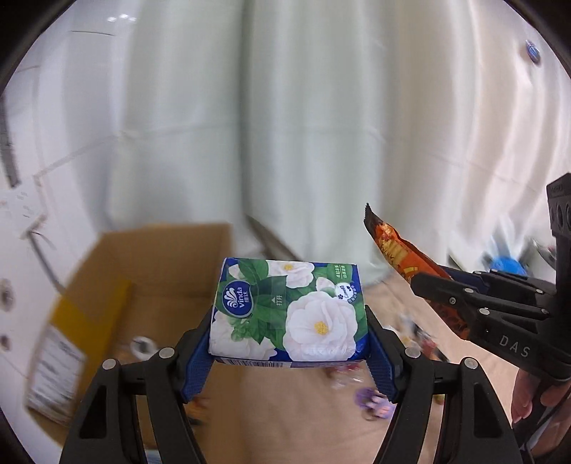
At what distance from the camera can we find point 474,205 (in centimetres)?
34.6

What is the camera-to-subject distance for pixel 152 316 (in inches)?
14.09

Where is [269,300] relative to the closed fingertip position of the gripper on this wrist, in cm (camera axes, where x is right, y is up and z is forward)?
(-0.9, 1.1, -3.4)

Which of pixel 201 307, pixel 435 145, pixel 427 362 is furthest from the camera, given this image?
pixel 201 307

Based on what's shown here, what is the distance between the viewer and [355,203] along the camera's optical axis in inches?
14.72

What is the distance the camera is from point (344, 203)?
0.37 meters

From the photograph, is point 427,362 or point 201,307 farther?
point 201,307

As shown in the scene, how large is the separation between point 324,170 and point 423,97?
0.20 metres

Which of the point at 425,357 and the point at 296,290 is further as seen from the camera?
the point at 296,290

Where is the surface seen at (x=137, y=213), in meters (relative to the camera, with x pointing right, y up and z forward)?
(-0.237, 0.055, 0.281)

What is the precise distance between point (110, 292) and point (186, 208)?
0.21 metres

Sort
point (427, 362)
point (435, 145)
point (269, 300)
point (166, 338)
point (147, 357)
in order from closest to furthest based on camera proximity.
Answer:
point (427, 362) < point (269, 300) < point (435, 145) < point (147, 357) < point (166, 338)

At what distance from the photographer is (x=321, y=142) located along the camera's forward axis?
287 mm

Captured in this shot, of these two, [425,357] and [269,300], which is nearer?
[425,357]

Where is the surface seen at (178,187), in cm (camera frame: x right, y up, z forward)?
(-15.4, 8.5, 26.9)

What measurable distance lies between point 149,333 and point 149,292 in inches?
3.33

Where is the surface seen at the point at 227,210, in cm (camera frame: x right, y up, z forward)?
(-9.8, 6.0, 33.1)

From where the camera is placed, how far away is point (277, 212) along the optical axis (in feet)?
1.11

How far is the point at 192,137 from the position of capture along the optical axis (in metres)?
0.23

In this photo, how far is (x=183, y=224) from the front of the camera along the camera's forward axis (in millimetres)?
308

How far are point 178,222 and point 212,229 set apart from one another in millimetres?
60

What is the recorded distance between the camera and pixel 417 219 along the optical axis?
341 millimetres

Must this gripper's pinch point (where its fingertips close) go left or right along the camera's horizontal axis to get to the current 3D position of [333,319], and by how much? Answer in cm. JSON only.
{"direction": "right", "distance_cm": 2.0}

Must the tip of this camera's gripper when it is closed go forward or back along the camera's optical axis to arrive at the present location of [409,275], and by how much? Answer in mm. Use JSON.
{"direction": "forward", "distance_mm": 32}

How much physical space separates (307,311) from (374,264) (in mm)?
430

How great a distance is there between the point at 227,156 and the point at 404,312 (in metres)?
0.43

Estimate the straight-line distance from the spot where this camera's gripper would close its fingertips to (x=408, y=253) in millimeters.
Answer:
109
